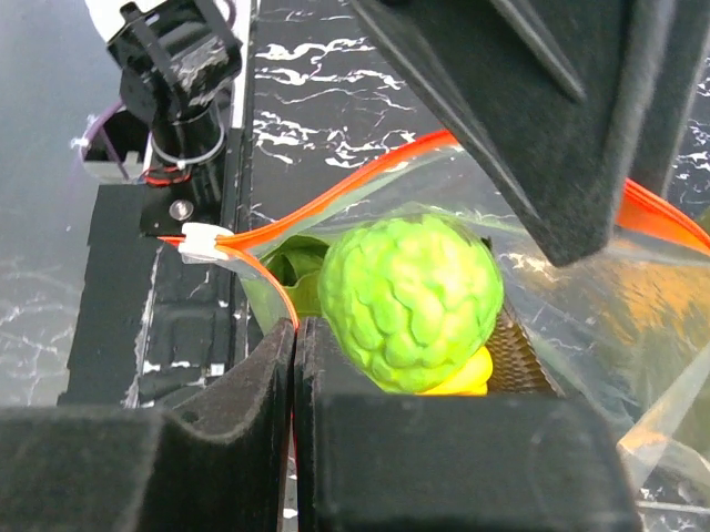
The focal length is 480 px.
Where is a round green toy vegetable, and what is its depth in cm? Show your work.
Pixel: (411, 285)
Endpoints: (348, 231), (472, 355)
Span in pixels = sqrt((472 - 348)^2 + (355 - 231)^2) = 175 px
Physical span ≈ 6.6 cm
Depth = focal length * physical span / span in pixels = 480 * 6.6 / 175 = 18.1 cm
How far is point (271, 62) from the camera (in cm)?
51.7
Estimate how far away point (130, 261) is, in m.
0.396
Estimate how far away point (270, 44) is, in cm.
53.0
